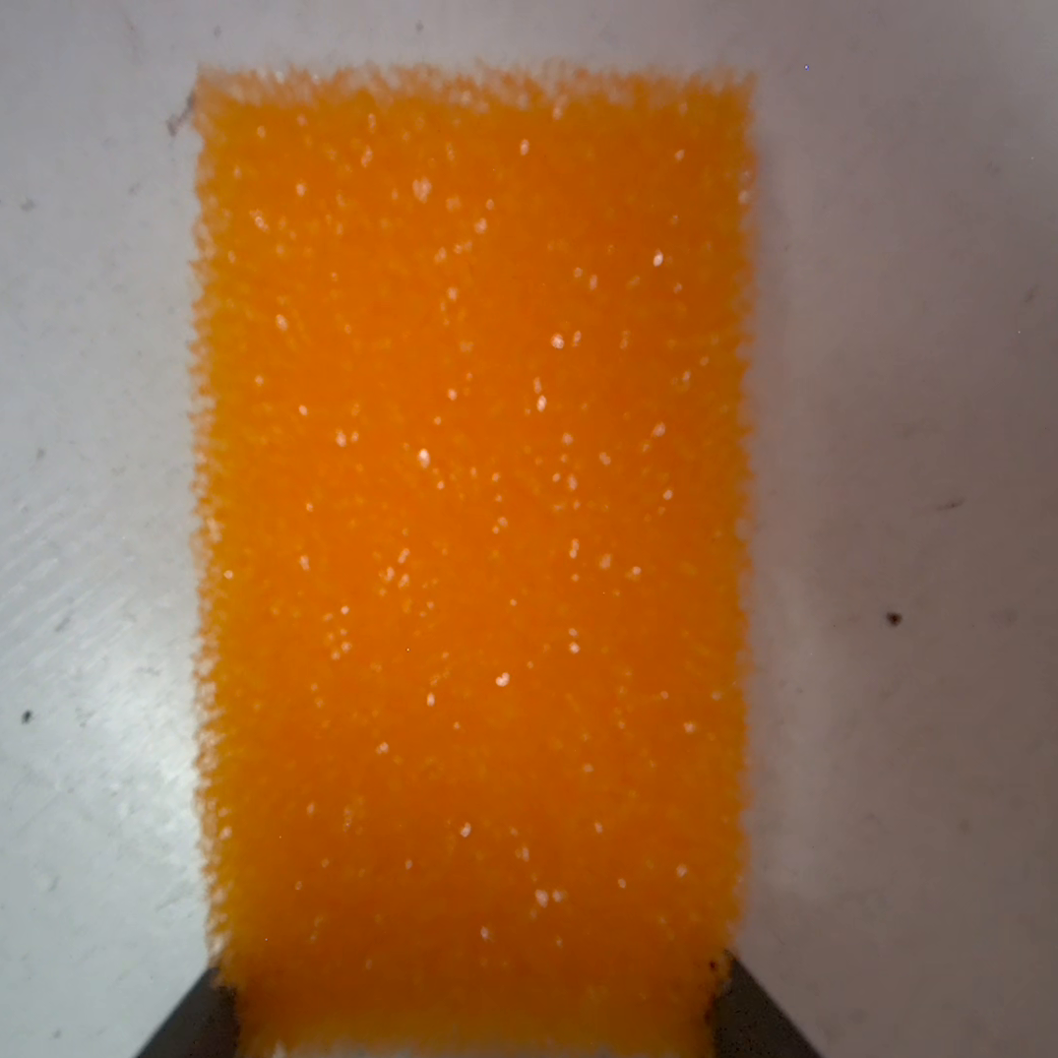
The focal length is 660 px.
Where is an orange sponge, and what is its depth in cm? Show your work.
Pixel: (476, 243)
Edge pixels: (201, 561), (744, 568)
Size in pixels = sqrt((744 - 201)^2 + (568 - 561)^2) = 543 px
True size: about 8.0 cm
Distance from the camera = focal length * true size / size in pixels = 660 * 8.0 / 543 = 9.7 cm
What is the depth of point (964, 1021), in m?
0.100
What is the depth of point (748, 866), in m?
0.100
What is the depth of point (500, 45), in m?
0.096
